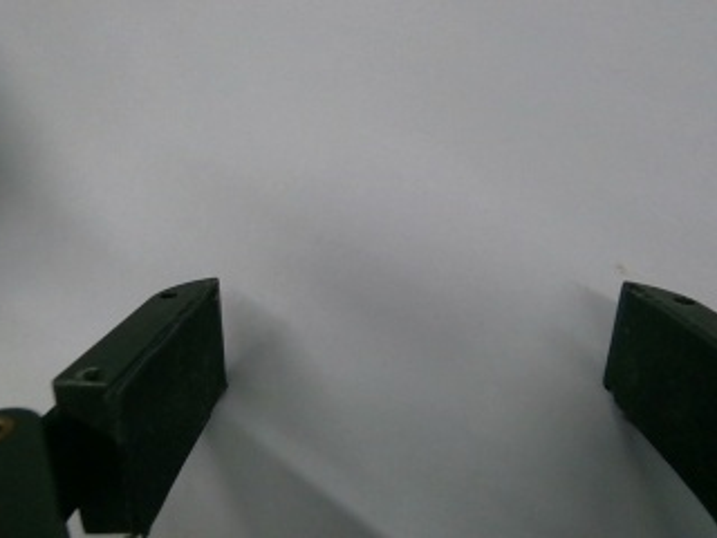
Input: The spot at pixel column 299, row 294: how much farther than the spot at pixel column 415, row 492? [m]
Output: 0.020 meters
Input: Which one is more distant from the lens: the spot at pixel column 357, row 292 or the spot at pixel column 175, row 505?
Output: The spot at pixel column 357, row 292
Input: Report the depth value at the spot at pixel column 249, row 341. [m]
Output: 0.104 meters
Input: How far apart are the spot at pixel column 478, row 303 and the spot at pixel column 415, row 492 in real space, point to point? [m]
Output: 0.041 meters
